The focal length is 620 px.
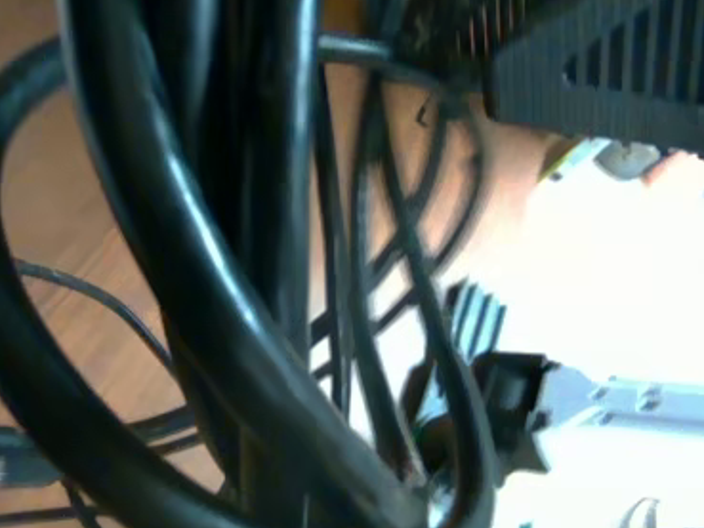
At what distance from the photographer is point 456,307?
66.5 centimetres

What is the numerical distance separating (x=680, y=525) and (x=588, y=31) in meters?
1.986

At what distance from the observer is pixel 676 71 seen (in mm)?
129

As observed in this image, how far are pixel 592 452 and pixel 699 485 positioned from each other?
0.202ft

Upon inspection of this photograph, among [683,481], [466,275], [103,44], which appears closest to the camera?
[103,44]

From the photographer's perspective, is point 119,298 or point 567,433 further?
point 119,298

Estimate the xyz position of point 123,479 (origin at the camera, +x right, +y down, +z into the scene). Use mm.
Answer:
(-23, 21, 59)

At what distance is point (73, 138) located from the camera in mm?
579

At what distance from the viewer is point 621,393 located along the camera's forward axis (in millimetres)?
420

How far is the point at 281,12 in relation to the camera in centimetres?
7.0

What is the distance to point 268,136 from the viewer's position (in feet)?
0.236

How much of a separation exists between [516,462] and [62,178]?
0.457m

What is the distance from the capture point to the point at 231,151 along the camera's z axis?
7.3cm

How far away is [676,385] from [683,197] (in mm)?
2556

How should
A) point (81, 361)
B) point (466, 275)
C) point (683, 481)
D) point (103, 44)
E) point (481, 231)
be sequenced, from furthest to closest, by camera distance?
point (481, 231) → point (466, 275) → point (81, 361) → point (683, 481) → point (103, 44)

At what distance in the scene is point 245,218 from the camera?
7.3cm

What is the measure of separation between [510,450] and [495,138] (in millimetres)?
521

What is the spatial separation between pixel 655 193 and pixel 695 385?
2.429m

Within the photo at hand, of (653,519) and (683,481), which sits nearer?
(683,481)

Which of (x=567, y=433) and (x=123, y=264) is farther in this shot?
(x=123, y=264)

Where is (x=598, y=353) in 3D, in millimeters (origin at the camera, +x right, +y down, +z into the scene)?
(766, 284, 2026)

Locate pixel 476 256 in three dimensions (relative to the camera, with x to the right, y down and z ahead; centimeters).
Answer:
(14.2, -0.8, 74.2)

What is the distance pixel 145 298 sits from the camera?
0.535 meters
